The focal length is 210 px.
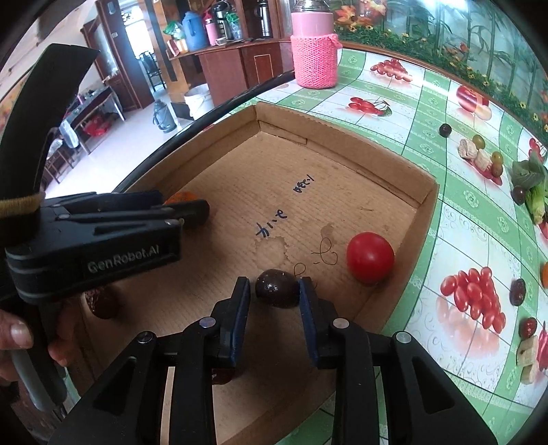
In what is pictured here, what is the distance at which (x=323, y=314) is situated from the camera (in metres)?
0.084

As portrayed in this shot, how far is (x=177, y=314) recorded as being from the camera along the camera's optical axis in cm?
12.8

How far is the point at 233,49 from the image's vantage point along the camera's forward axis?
91.8cm

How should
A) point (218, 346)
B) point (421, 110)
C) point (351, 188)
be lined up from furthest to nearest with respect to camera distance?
point (421, 110) → point (351, 188) → point (218, 346)

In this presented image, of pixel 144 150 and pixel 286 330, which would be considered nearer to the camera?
pixel 286 330

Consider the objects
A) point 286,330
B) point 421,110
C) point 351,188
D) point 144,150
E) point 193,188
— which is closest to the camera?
point 286,330

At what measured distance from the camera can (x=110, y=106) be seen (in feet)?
7.888

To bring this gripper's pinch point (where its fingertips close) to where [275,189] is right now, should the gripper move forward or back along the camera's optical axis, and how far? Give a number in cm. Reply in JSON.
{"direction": "forward", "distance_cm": 4.7}

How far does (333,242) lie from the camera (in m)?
0.144

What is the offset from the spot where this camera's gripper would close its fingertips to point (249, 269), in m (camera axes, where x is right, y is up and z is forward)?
(-0.017, 0.009, 0.012)

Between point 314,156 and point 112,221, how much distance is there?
6.97 inches

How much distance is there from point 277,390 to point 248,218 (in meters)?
0.125

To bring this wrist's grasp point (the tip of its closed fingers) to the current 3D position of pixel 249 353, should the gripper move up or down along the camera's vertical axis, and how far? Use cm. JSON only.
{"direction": "down", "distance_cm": 3.9}

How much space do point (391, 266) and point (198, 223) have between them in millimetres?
135

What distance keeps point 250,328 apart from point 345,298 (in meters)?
0.063

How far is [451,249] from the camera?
12.8cm

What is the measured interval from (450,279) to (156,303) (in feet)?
0.741

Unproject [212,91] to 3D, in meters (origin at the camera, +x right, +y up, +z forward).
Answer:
(-0.461, 1.054, 1.323)

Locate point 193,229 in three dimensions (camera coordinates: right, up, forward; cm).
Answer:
(-6.4, -0.1, 16.4)

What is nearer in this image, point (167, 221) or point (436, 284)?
point (167, 221)

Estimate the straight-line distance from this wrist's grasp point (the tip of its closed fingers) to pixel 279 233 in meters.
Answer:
0.041

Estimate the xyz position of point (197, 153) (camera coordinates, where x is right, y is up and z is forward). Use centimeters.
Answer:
(-7.5, 7.5, 19.1)

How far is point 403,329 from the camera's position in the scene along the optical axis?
0.351ft

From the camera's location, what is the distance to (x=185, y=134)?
0.816ft

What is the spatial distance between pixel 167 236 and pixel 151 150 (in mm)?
2062

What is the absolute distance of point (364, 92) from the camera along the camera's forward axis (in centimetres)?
28.7

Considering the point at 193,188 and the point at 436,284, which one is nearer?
the point at 436,284
